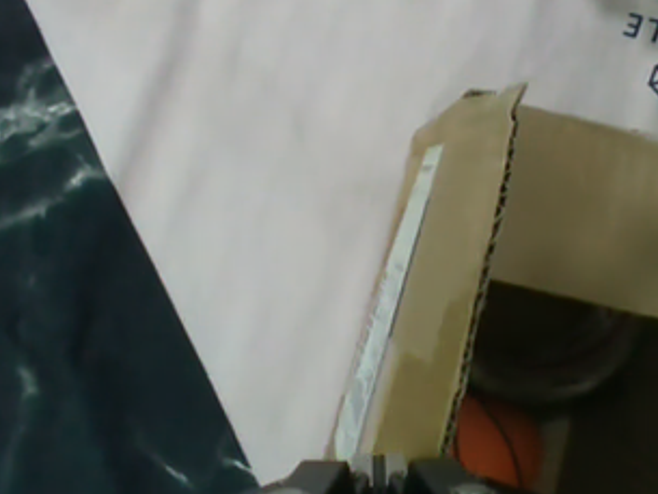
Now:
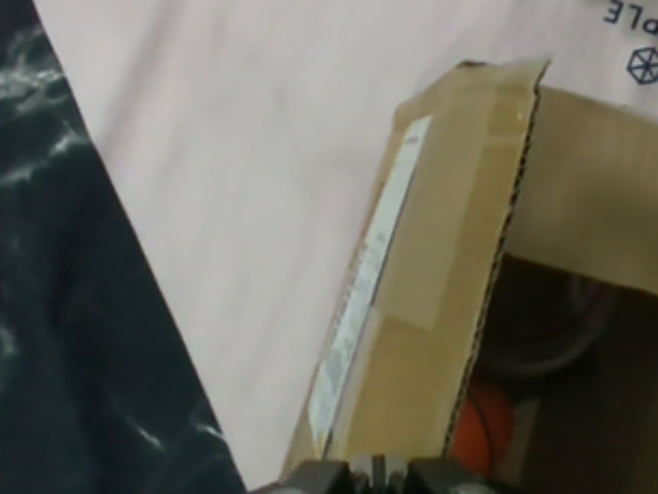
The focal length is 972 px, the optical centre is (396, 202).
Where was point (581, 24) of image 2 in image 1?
[601, 40]
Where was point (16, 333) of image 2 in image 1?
[36, 373]
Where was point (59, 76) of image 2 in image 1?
[71, 109]
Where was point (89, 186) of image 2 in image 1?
[106, 220]
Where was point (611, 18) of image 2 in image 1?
[631, 32]
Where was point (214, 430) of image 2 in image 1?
[242, 464]
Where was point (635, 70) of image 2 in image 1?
[657, 84]
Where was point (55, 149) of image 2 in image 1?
[69, 184]
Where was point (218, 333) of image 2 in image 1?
[243, 365]
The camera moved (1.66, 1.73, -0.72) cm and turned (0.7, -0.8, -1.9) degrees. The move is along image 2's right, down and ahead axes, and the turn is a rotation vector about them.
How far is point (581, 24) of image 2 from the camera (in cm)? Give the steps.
In image 1: (601, 40)
Lens distortion: small
Corrected for the turn = (601, 40) rotated by (-0.7, 0.8, 1.9) degrees = (620, 59)
Parallax in x = 620 − 581 = 39 px
Pixels from centre = 620 − 396 = 224 px
Depth = (focal length × move right − pixels from centre × move ahead) ÷ parallax = (972 × 1.66 − 224 × (-0.72)) ÷ 39 = (1613.52 − (-161.28)) ÷ 39 = 1774.8 ÷ 39 = 45.5 cm
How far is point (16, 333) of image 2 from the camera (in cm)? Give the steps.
In image 1: (36, 373)
Lens distortion: small
Corrected for the turn = (36, 373) rotated by (-0.7, 0.8, 1.9) degrees = (45, 373)
Parallax in y = 373 − 333 = 40 px
Pixels from centre = 373 − 202 = 171 px
Depth = (focal length × move down − pixels from centre × move ahead) ÷ parallax = (972 × 1.73 − 171 × (-0.72)) ÷ 40 = (1681.56 − (-123.12)) ÷ 40 = 1804.68 ÷ 40 = 45.1 cm
